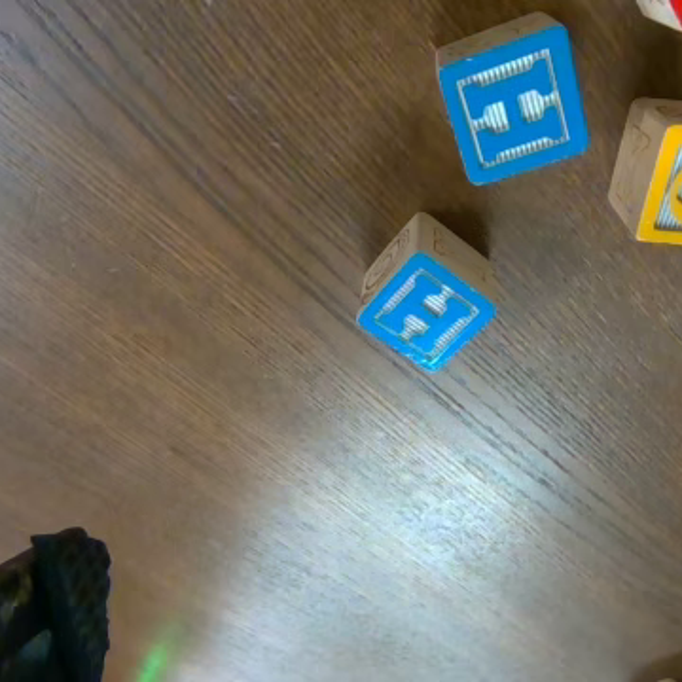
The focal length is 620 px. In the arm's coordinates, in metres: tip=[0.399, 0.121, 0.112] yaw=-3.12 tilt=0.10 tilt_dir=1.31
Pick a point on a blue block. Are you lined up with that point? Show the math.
Blue block: pixel (429, 311)
Going straight down, the gripper lands at: (417, 292)
Offset right in the image ~ 0.003 m
Offset up in the image ~ -0.006 m
Image right, in the arm's axes = (cos(yaw), sin(yaw)) = (cos(-3.12), sin(-3.12)) = (-1.000, -0.022)
Image up, in the arm's axes = (-sin(yaw), cos(yaw)) = (0.022, -1.000)
Move = offset right * image right + offset up * image up = 0.003 * (-1.000, -0.022) + (-0.006) * (0.022, -1.000) = (-0.003, 0.006) m
Goal = tip + move = (0.399, 0.121) + (-0.003, 0.006) = (0.396, 0.127) m
Length of the move = sqrt((-0.003)**2 + 0.006**2) = 0.007 m
Lined up (within 0.02 m)? 0.007 < 0.02, so yes
